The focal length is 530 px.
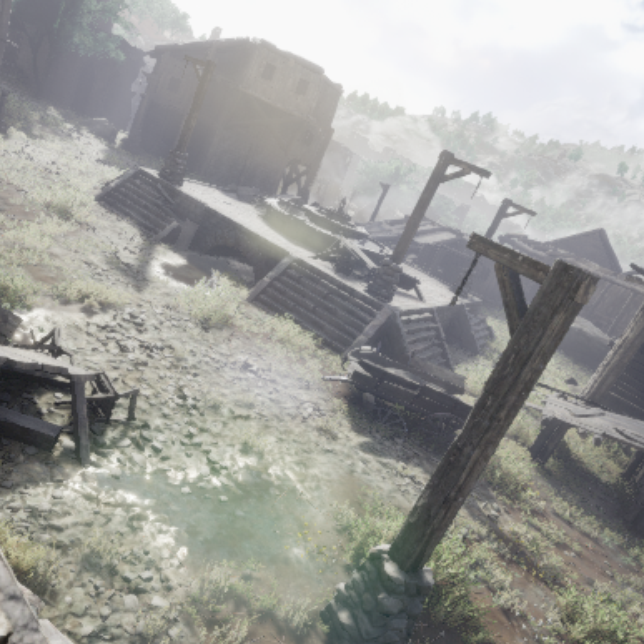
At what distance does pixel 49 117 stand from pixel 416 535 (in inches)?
1199

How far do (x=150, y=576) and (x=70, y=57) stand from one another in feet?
150

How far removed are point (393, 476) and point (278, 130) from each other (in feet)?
99.6

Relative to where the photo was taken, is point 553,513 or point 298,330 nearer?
point 553,513

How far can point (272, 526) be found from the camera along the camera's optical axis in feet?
24.7

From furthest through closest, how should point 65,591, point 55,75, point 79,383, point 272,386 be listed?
point 55,75 → point 272,386 → point 79,383 → point 65,591

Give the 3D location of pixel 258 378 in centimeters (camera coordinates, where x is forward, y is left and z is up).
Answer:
(1158, 142, -120)

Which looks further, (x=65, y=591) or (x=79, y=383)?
(x=79, y=383)

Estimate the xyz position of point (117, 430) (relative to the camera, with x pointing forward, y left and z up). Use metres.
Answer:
(7.85, 3.10, -1.61)

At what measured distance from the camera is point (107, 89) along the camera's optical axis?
1577 inches

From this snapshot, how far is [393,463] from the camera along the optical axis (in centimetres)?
1075

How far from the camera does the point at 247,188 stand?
24.5 m

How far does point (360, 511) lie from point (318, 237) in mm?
13024

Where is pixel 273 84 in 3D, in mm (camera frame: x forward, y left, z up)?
(32422, 3115, 14928)

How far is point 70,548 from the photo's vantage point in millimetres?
5695

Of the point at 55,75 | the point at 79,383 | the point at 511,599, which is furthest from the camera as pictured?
the point at 55,75

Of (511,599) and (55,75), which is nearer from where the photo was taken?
(511,599)

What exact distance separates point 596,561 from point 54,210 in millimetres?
16550

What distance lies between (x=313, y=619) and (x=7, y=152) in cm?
2127

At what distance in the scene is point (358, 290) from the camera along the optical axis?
16.3m

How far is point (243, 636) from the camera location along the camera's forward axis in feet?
18.5

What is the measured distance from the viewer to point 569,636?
327 inches

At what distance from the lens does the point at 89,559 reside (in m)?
5.69
